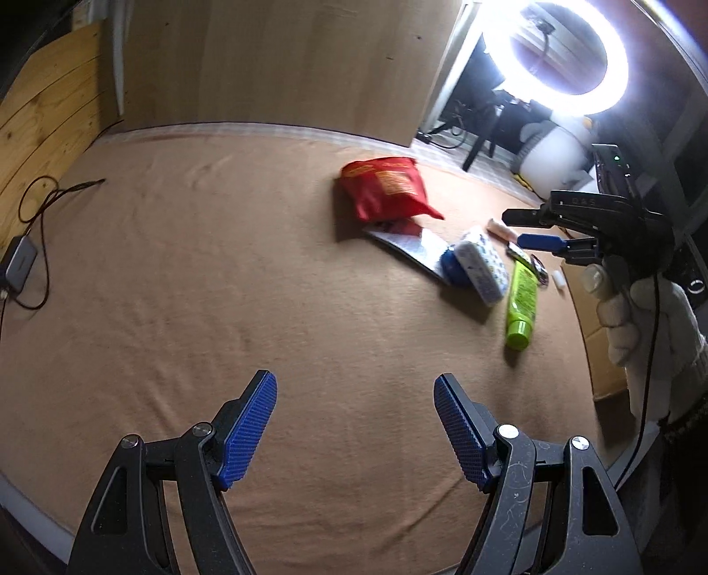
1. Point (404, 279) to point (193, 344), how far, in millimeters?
202
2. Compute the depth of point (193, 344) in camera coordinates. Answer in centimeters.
18.5
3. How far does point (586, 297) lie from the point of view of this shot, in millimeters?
317
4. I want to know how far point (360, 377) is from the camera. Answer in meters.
0.209
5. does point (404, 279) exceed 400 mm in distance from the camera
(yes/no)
no
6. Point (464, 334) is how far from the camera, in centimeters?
25.6
